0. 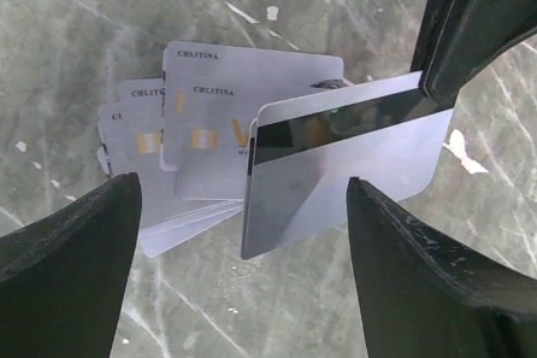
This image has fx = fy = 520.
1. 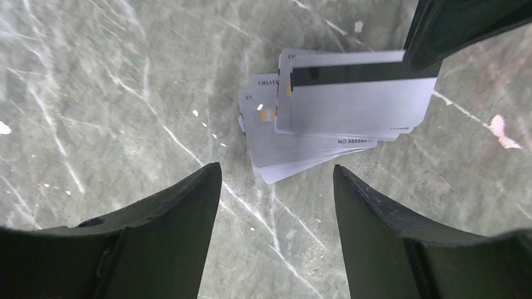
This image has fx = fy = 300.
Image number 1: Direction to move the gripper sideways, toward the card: right.
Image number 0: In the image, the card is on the right.
